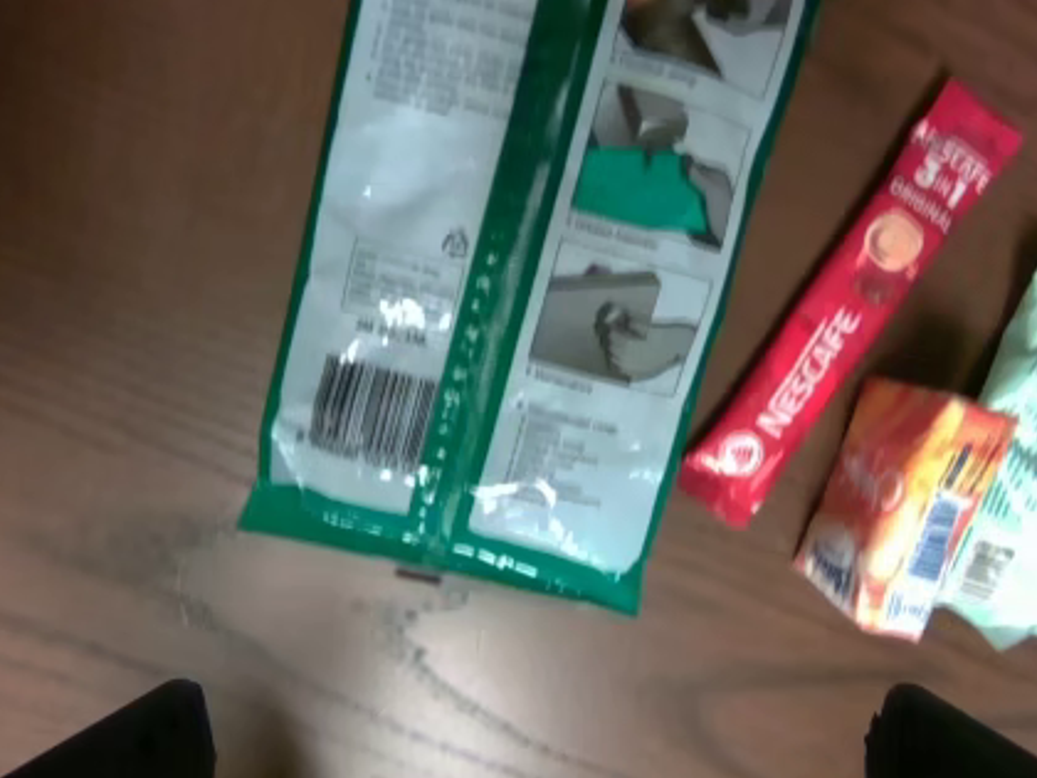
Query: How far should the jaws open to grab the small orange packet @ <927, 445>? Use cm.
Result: 4.5 centimeters.
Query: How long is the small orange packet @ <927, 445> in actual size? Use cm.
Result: 7.2 centimeters.
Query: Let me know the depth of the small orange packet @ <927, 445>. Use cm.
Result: 23.2 centimeters.
